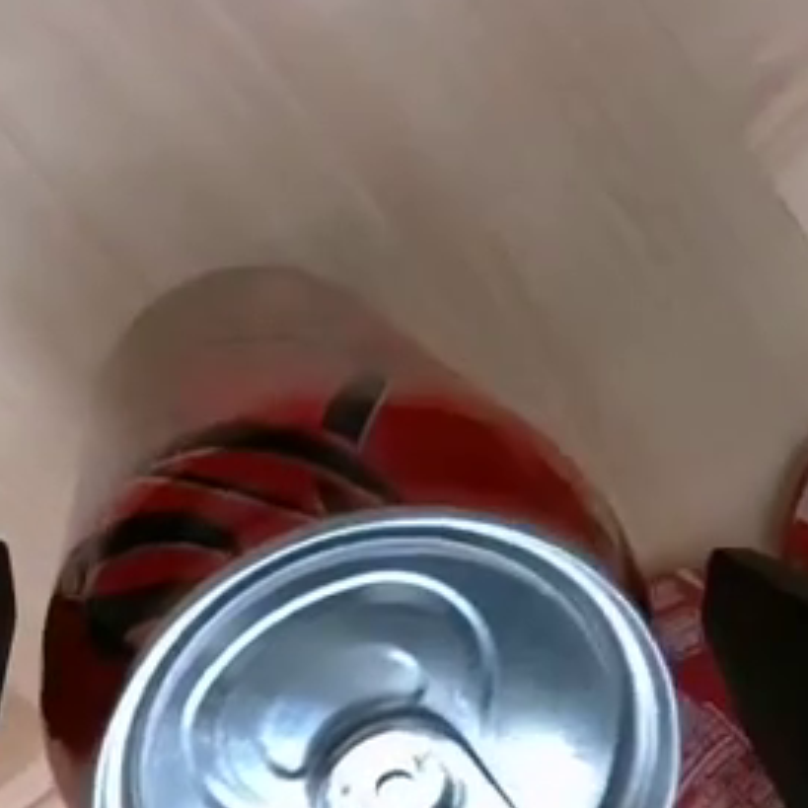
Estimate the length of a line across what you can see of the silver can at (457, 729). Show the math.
Real size ≈ 5.3 cm
Opposite edges: (110, 729), (676, 729)
Apparent size = 676 − 110 = 566 px
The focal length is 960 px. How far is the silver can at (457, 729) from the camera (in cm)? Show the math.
Depth = focal length × real size ÷ apparent size = 960 × 5.3 ÷ 566 = 9.0 cm
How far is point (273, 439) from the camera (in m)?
0.092
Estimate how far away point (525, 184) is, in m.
0.200
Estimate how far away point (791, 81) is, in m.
0.248
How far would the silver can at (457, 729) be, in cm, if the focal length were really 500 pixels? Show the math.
Depth = focal length × real size ÷ apparent size = 500 × 5.3 ÷ 566 = 4.7 cm
